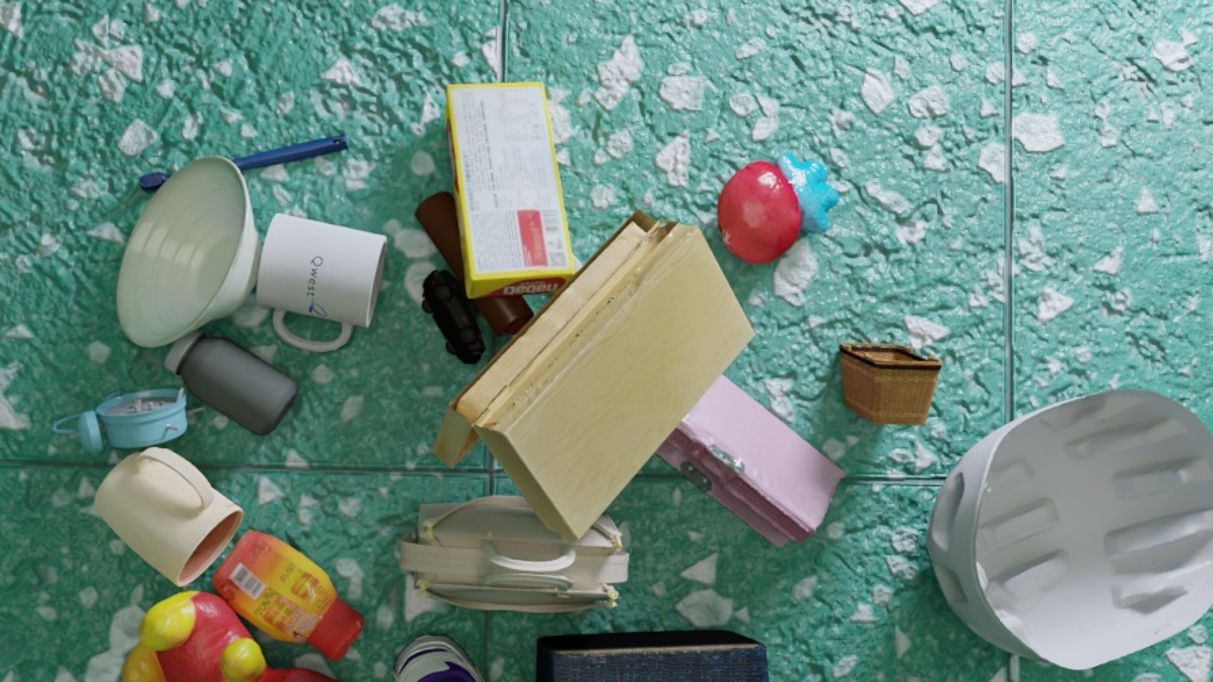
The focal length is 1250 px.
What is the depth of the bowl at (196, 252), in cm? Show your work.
Opposite edges: (188, 164), (188, 334)
Real size ≈ 14.8 cm
Size in the image = 334 - 164 = 170 px
Distance = focal length × real size / size in the image = 1250 × 14.8 / 170 = 108.8 cm
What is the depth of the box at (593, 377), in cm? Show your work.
Opposite edges: (708, 247), (509, 477)
Real size ≈ 25.3 cm
Size in the image = √((708 - 509)² + (477 - 247)²) = 304 px
Distance = focal length × real size / size in the image = 1250 × 25.3 / 304 = 104.0 cm
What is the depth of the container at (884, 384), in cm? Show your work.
Opposite edges: (840, 368), (941, 368)
Real size ≈ 9.2 cm
Size in the image = 941 - 840 = 101 px
Distance = focal length × real size / size in the image = 1250 × 9.2 / 101 = 113.9 cm
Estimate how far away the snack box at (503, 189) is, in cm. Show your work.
Opposite edges: (499, 83), (522, 295)
Real size ≈ 19.1 cm
Size in the image = √((522 - 499)² + (295 - 83)²) = 213 px
Distance = focal length × real size / size in the image = 1250 × 19.1 / 213 = 112.1 cm
